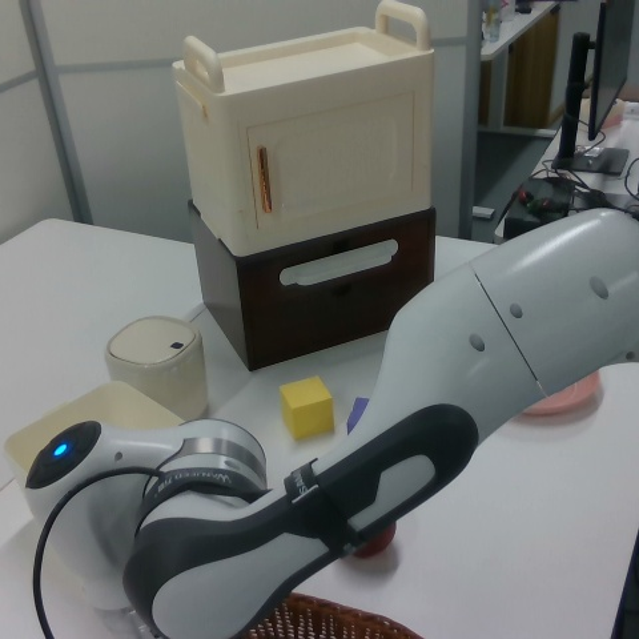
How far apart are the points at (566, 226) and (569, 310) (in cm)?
6.1
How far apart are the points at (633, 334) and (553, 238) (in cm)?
8.1
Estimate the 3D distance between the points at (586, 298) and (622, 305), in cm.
2.4
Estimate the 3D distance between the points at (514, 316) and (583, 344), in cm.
4.8
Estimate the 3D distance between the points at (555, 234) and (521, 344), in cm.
7.8
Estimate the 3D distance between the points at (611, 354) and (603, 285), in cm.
5.4
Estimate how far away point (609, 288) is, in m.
0.513
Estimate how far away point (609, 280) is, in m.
0.513
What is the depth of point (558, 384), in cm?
54.2
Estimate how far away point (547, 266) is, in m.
0.524
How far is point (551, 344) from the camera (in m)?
0.521
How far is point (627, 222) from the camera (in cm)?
53.1
